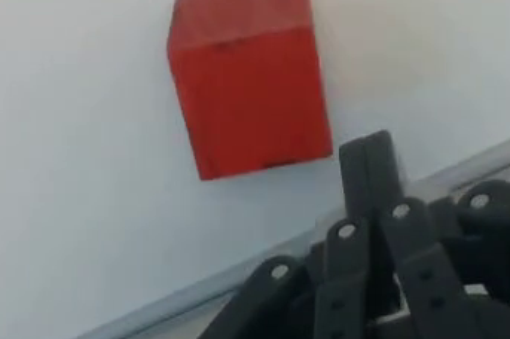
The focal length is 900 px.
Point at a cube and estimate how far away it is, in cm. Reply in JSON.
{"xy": [249, 73], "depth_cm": 30.1}
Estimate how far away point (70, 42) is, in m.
0.342
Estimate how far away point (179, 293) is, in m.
0.417
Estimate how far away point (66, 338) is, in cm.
43.3
